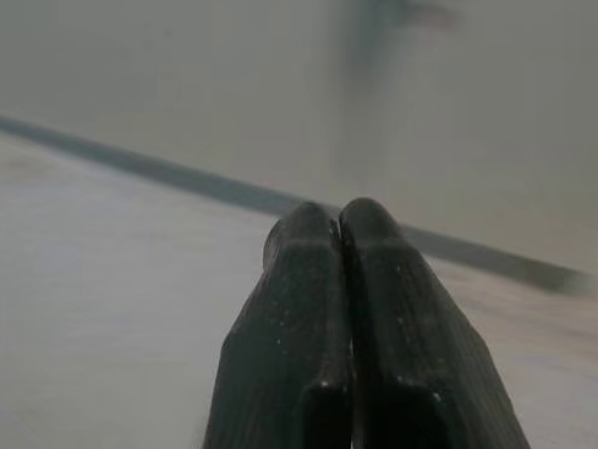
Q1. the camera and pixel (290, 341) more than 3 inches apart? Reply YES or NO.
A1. NO

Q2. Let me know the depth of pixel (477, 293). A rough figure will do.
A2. 21 centimeters

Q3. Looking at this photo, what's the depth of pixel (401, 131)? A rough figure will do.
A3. 18 centimeters

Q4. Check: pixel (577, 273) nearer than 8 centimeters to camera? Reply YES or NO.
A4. NO

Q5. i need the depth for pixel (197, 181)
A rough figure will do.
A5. 23 centimeters

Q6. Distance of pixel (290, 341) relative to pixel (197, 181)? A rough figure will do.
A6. 18 centimeters

